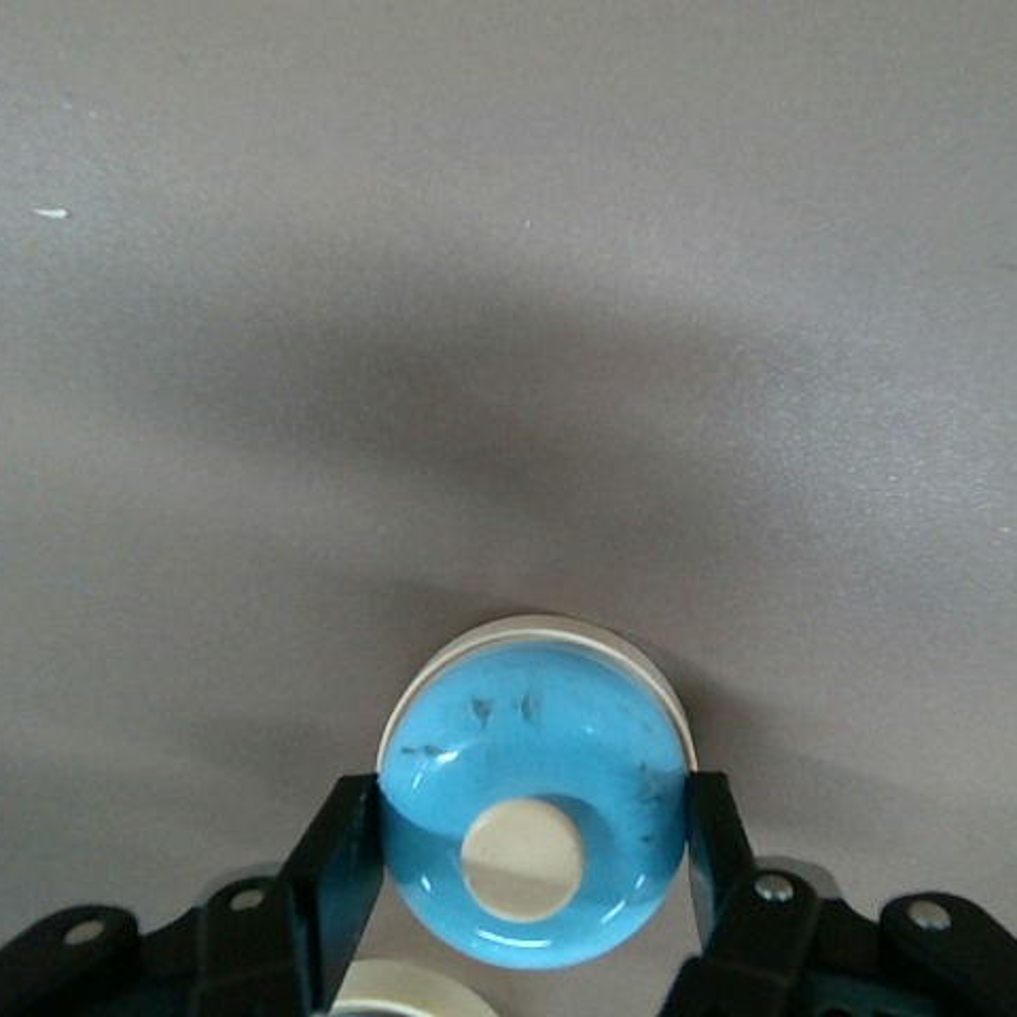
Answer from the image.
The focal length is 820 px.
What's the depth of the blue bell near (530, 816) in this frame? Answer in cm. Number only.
12.9
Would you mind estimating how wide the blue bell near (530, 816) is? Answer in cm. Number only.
5.1
